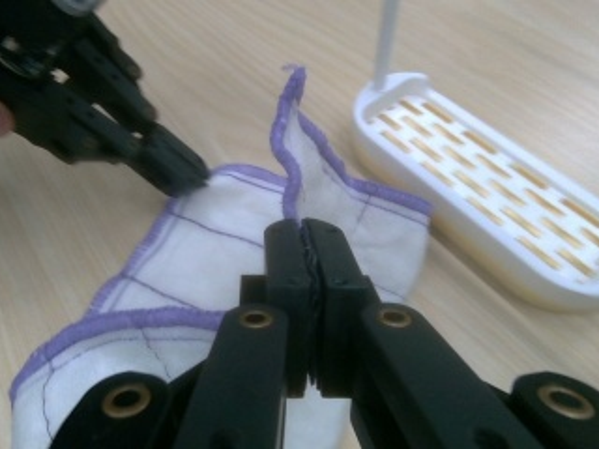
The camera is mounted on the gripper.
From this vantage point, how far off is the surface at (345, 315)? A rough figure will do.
The depth is 77 mm.
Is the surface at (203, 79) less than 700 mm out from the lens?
yep
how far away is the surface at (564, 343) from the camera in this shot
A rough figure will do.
Estimated at 199 mm.
